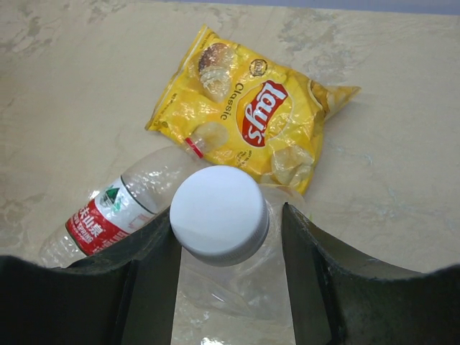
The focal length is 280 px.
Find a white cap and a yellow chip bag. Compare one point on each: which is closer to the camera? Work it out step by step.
White cap: pixel (219, 218), depth ~ 11.1 cm
Yellow chip bag: pixel (254, 106), depth ~ 34.7 cm
Comparison: 11.1 < 34.7
Answer: white cap
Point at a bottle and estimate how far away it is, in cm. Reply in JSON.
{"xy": [144, 190], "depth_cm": 31.5}
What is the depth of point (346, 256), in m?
0.079
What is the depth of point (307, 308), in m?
0.094
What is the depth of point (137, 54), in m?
0.452
